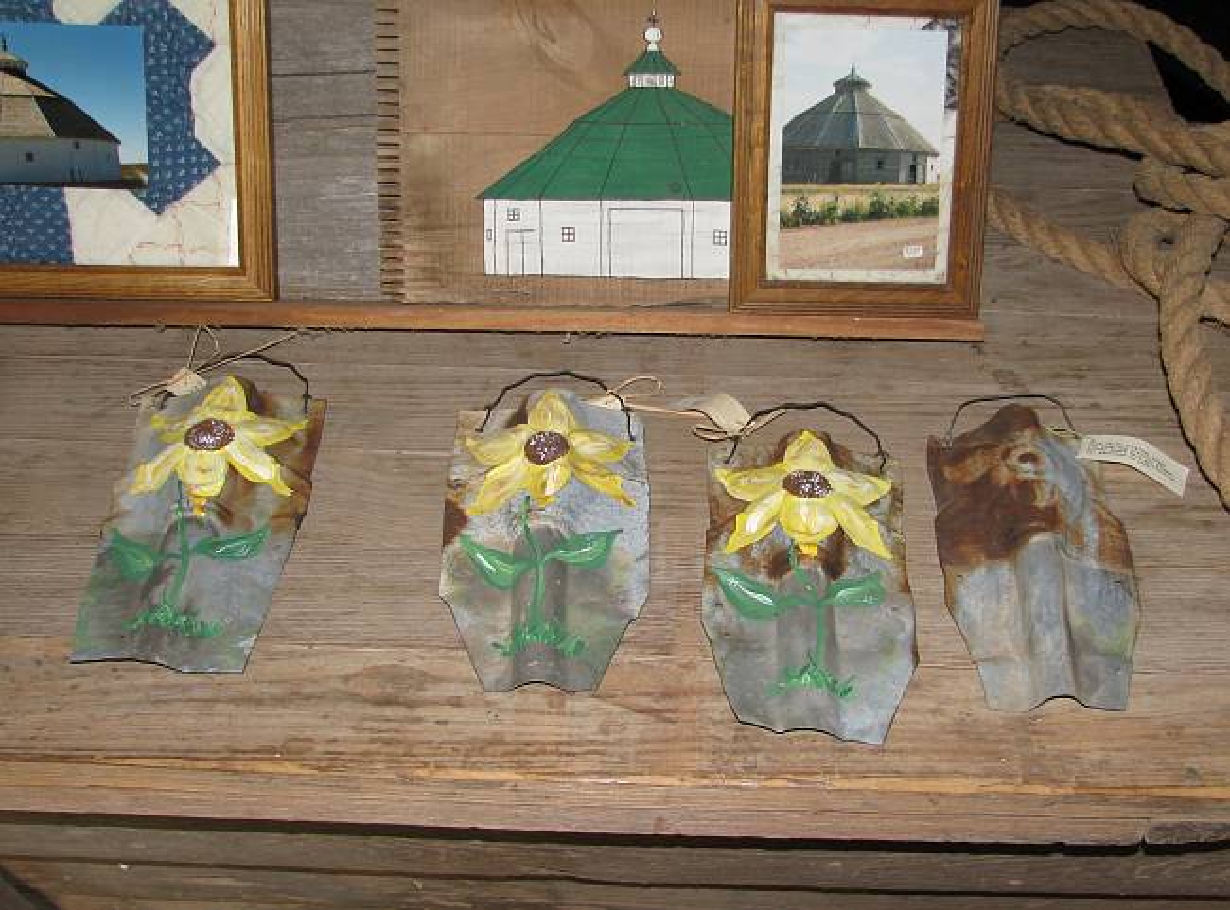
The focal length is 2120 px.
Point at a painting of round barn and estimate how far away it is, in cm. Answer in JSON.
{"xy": [621, 188], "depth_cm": 135.3}
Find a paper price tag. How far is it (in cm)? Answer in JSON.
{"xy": [1136, 458], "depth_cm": 130.3}
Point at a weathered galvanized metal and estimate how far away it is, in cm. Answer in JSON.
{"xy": [801, 595], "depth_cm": 123.9}
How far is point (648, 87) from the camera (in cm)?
134.5
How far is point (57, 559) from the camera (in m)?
1.283
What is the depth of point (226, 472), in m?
1.297
